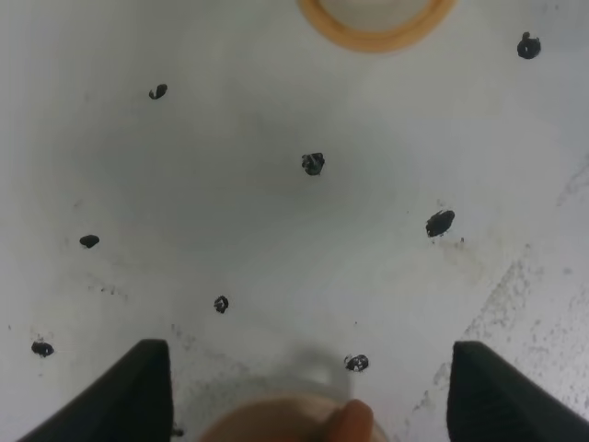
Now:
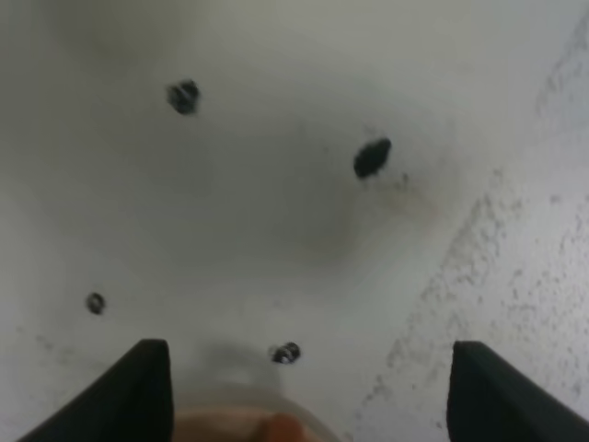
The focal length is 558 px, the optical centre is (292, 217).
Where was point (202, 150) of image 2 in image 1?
[319, 204]
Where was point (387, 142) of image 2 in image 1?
[452, 213]
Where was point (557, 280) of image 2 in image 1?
[565, 331]
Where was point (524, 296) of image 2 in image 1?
[540, 340]
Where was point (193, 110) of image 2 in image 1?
[318, 174]
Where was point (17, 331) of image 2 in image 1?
[157, 318]
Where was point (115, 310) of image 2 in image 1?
[234, 311]
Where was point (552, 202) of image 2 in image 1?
[565, 273]
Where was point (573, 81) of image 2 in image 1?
[584, 191]
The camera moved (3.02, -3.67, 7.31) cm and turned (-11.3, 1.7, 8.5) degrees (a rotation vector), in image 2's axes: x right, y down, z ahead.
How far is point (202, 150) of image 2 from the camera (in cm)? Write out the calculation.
In image 1: (319, 204)
Lens distortion: small
Without the rotation = (319, 204) rotated by (11.3, -1.7, -8.5) degrees = (292, 90)
Shift in x = 292 - 202 = 90 px
Pixels from centre = 292 - 292 = 0 px
Depth = (focal length · move right - pixels from centre · move ahead) / shift = (558 · 3.02 - 0 · 7.31) / 90 = (1685.16 - 0) / 90 = 1685.16 / 90 = 18.7 cm
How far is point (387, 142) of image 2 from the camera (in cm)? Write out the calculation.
In image 1: (452, 213)
Lens distortion: small
Without the rotation = (452, 213) rotated by (11.3, -1.7, -8.5) degrees = (427, 79)
Shift in y = 79 - 142 = -63 px
Pixels from centre = 79 - 217 = -138 px
Depth = (focal length · move down - pixels from centre · move ahead) / shift = (558 · (-3.67) - (-138) · 7.31) / (-63) = (-2047.86 - (-1008.78)) / (-63) = -1039.08 / (-63) = 16.5 cm
